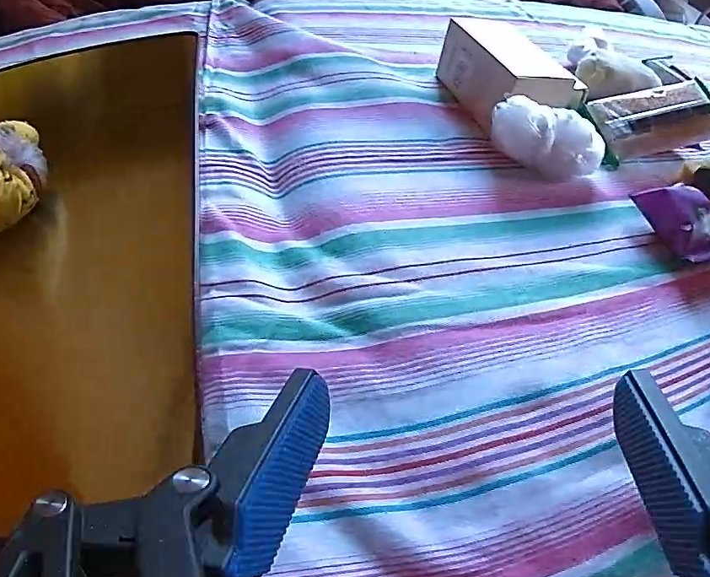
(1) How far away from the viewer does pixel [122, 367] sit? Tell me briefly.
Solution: About 0.204 metres from the camera.
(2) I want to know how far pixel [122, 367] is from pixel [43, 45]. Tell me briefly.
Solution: roughly 0.365 metres
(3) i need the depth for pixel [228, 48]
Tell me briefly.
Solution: It's roughly 0.378 metres from the lens.
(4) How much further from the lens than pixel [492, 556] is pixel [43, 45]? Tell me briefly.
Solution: Roughly 0.223 metres farther from the camera.
